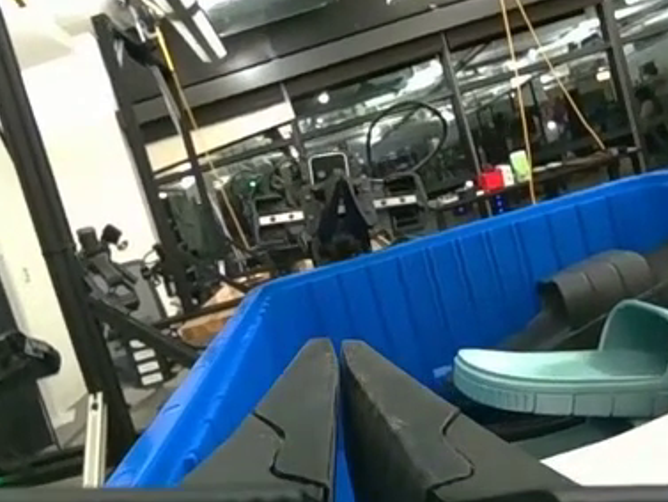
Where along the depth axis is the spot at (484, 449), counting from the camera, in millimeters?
66 mm or so.
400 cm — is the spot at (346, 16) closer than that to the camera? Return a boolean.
false
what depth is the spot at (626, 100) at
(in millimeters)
5497 mm or so.
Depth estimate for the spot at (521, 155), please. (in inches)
I'd say 218.6 in.
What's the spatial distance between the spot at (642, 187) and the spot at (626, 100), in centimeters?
Straight line: 558.3 cm.
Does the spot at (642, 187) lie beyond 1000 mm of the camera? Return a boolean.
false
